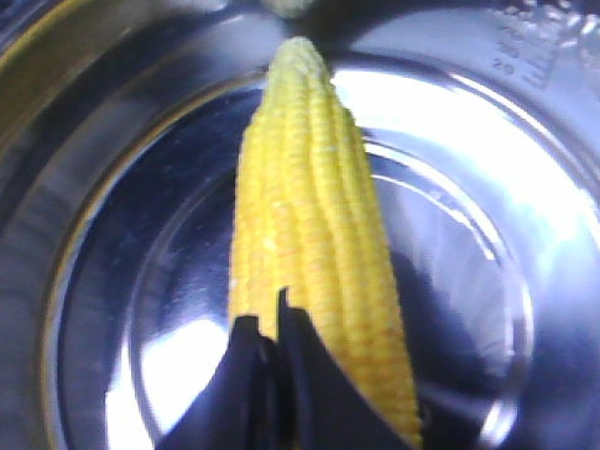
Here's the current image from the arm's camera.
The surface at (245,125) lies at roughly 22.1 cm from the camera.
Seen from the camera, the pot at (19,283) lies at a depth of 19.4 cm.
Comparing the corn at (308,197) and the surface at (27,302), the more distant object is the surface at (27,302).
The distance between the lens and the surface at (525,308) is 19.7 cm.
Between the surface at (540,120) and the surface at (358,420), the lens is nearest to the surface at (358,420).
